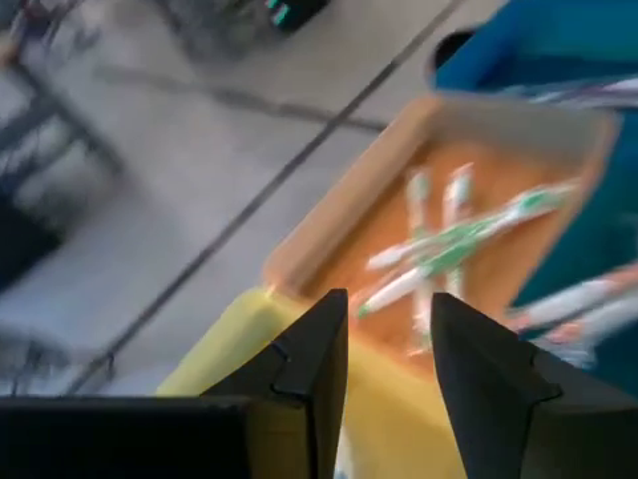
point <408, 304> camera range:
0.35 meters
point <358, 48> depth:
2.69 meters
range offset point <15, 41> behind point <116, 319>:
0.67 meters
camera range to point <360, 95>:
2.30 meters
